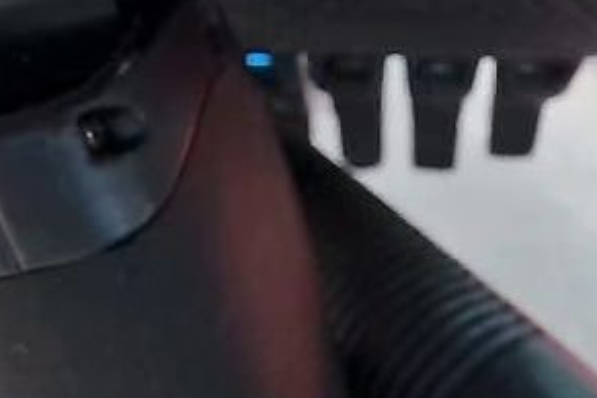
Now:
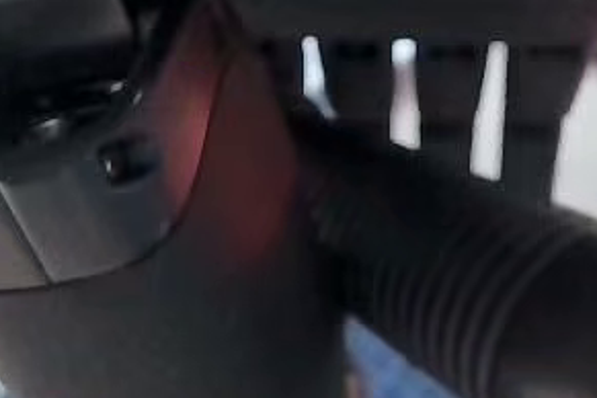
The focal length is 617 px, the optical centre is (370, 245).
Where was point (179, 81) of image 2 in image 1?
on the gripper
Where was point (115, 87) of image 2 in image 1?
on the gripper
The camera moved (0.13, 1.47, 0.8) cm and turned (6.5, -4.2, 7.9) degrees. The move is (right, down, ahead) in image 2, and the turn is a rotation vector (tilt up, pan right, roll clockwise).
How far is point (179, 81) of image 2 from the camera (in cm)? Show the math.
Same point in image 1: it moves with the camera, so can't triangulate
Estimated depth ≈ 6.0 cm
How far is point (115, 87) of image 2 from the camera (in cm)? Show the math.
Same point in image 1: it moves with the camera, so can't triangulate
Estimated depth ≈ 6.1 cm
